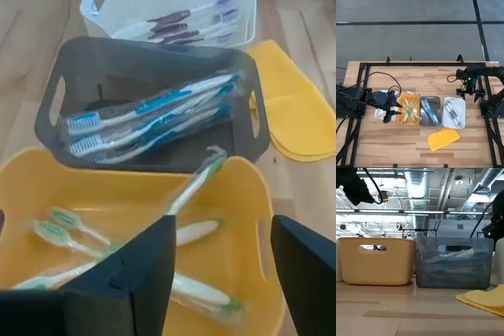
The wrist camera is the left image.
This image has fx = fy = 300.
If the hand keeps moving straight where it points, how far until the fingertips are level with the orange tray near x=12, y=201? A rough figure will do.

About 4in.

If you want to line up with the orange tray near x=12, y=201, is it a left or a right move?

Left.

